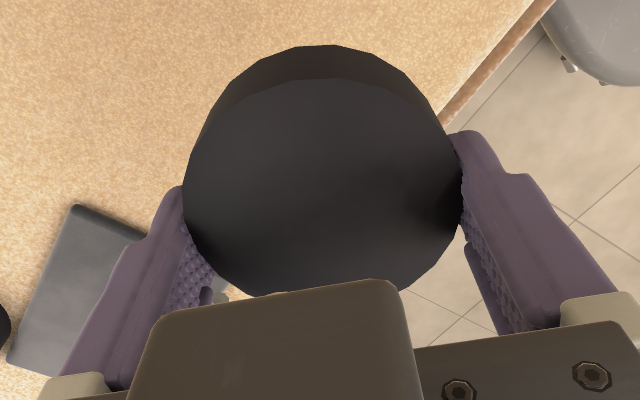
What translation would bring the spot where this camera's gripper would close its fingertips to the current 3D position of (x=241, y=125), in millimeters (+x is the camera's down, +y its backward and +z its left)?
(-17, 39, 22)

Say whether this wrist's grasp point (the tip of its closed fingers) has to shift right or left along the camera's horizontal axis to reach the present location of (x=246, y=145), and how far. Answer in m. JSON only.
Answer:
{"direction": "left", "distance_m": 0.021}

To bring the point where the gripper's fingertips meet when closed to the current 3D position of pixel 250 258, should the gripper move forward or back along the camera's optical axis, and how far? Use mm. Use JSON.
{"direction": "back", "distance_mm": 21}

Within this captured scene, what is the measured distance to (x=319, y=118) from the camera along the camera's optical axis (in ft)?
0.38

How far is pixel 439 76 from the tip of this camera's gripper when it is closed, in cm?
18.7

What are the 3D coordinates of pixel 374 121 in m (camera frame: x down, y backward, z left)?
(-0.020, -0.117, -0.014)

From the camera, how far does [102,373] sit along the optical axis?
0.09 metres

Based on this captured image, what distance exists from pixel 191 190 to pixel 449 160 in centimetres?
7.3

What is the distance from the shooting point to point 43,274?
38.7 centimetres

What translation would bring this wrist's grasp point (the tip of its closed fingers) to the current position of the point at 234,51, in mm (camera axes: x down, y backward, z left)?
(-93, -139, 57)

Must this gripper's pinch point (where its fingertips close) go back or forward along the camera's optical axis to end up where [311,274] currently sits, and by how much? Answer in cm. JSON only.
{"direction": "back", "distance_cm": 1.9}

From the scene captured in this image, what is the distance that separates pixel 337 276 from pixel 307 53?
2.62 inches

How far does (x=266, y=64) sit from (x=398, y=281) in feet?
0.25

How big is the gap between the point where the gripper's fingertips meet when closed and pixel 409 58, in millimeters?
178

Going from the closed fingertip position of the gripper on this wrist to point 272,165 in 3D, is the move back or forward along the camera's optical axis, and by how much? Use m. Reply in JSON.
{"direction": "back", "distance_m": 0.039}

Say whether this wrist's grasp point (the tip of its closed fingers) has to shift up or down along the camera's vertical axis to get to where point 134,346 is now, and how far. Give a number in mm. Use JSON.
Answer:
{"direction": "down", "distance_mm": 34}

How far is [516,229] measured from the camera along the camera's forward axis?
103 millimetres

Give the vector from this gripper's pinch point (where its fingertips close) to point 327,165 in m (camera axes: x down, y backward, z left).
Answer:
(-0.007, 0.039, 0.000)

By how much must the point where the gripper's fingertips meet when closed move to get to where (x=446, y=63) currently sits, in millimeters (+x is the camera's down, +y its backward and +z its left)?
(-87, -146, -81)

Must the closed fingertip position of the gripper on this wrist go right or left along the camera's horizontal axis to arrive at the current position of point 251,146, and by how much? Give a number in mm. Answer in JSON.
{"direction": "left", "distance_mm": 19}
